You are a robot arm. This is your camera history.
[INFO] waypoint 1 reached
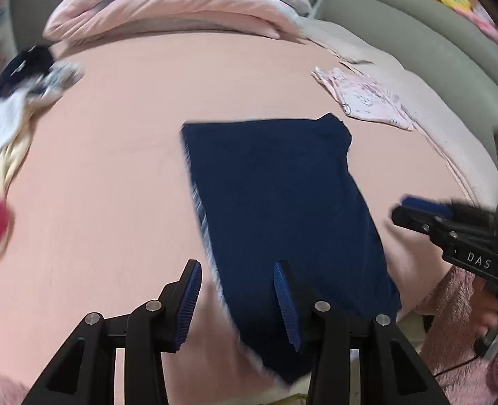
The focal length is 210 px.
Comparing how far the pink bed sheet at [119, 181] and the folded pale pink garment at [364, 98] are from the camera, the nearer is the pink bed sheet.
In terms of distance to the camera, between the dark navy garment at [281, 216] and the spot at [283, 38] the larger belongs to the spot at [283, 38].
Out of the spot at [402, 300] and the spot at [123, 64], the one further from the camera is the spot at [123, 64].
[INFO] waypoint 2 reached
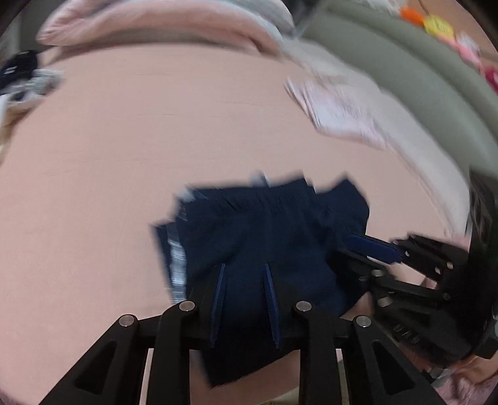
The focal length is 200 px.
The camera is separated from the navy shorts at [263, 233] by 14.5 cm.
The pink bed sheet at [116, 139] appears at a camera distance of 18.2 cm.
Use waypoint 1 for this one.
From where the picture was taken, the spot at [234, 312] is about 17.5 cm away.
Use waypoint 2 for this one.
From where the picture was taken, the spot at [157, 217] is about 14.9 cm away.
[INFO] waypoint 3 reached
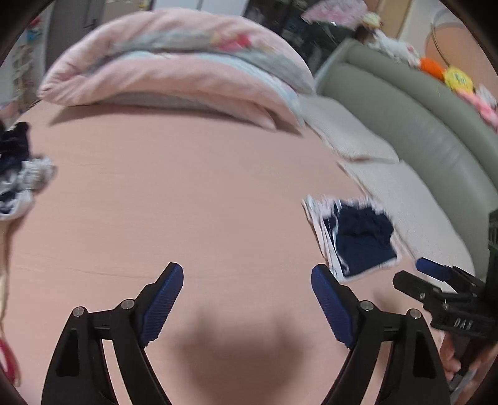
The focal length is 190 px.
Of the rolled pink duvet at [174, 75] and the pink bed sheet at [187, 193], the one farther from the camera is the rolled pink duvet.
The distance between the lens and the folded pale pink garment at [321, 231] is 31.3 cm.
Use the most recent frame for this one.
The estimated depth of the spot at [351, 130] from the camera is 65.4 cm.
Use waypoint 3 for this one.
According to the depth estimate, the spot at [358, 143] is 58.9 cm from the camera.
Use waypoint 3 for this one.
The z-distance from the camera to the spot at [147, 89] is 38.5 cm.
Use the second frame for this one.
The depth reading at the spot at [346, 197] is 20.2 cm.
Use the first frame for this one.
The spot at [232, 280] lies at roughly 19.0 cm from the camera.
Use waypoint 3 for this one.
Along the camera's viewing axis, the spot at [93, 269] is 18.0 cm out.
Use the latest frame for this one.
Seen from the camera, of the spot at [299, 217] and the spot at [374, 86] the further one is the spot at [374, 86].
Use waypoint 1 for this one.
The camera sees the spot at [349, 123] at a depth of 38.3 cm.
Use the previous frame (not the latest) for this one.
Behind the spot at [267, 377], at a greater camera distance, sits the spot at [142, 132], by 9.5 cm.
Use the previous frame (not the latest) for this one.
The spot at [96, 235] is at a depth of 12.3 cm.
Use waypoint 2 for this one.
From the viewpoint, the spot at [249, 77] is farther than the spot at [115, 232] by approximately 25.3 cm.
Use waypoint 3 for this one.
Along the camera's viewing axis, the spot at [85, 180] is 25.3 cm out.
